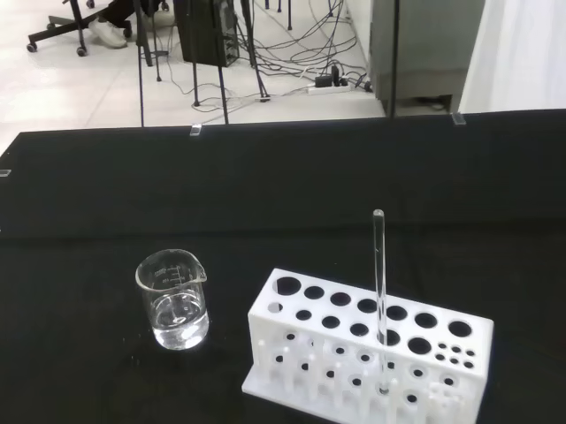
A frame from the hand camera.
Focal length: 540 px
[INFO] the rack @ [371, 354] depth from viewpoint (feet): 1.7
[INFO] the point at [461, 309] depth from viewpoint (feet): 2.1
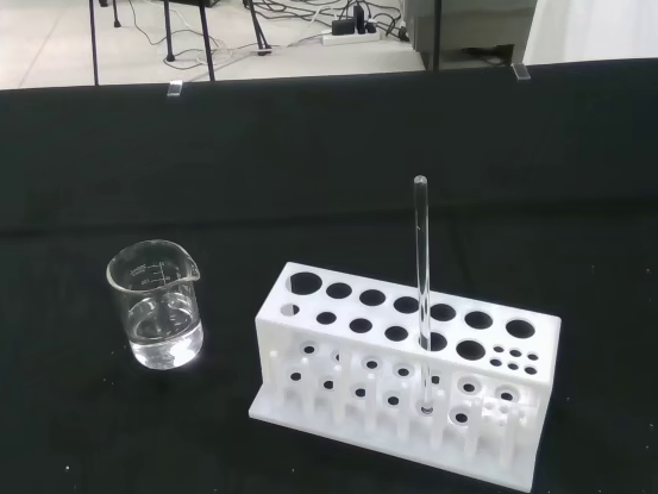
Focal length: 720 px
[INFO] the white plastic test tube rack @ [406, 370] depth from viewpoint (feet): 1.8
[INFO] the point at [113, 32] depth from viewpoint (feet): 9.6
